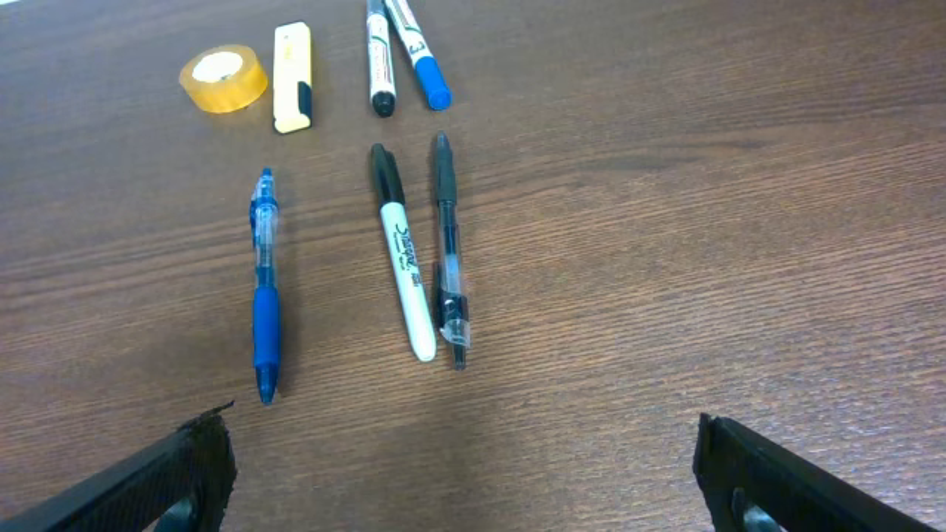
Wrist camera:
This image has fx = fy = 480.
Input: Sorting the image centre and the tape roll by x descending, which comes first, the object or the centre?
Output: The centre
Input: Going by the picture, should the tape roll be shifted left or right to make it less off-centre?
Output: Right
